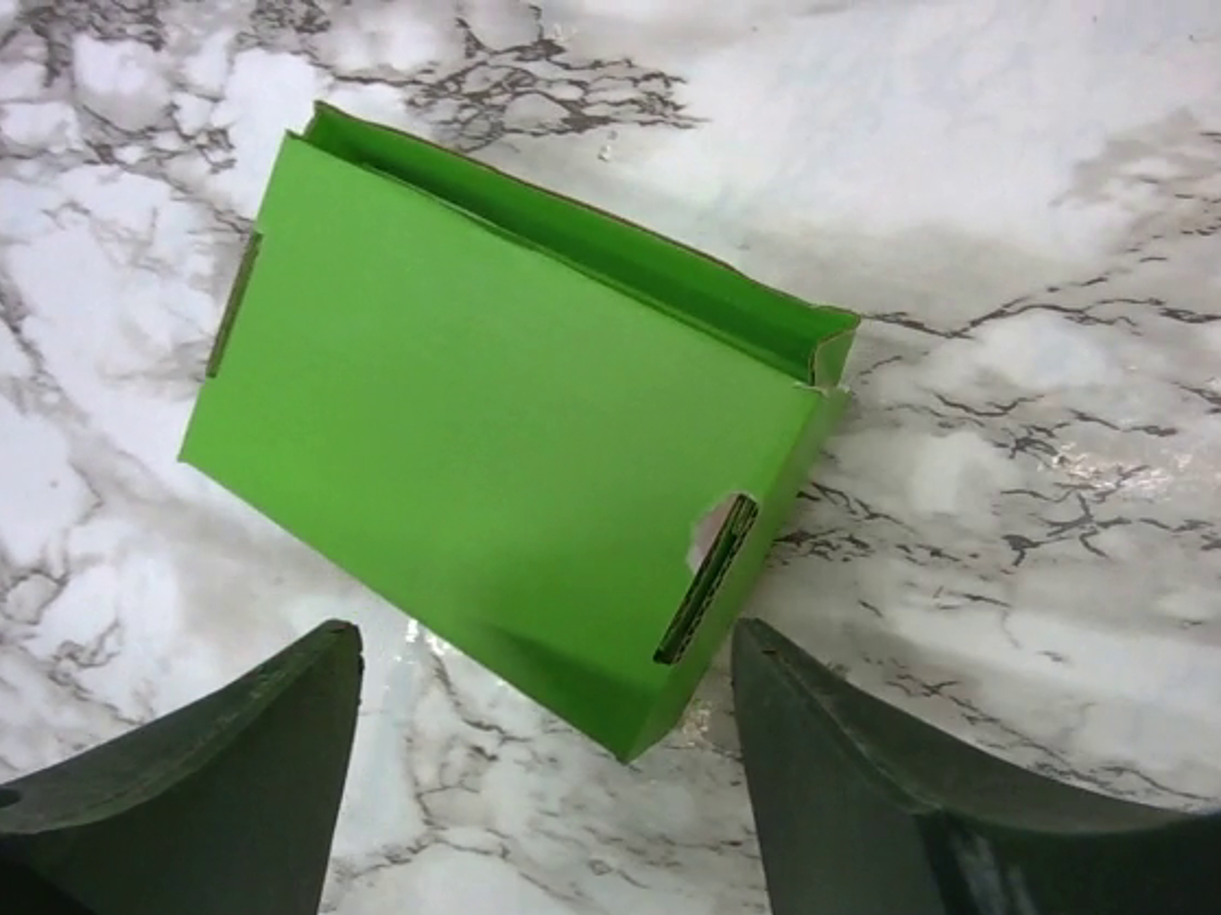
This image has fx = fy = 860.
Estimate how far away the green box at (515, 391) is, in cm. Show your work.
Actual span ≈ 8.7 cm
Edges: (422, 619), (590, 209)
Span in pixels = √((590 - 422)² + (619 - 209)²) = 443 px
Distance from the camera = focal length × actual span / span in pixels = 860 × 8.7 / 443 = 16.9 cm
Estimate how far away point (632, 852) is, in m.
0.192
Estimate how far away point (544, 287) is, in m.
0.160
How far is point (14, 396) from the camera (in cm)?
25.9
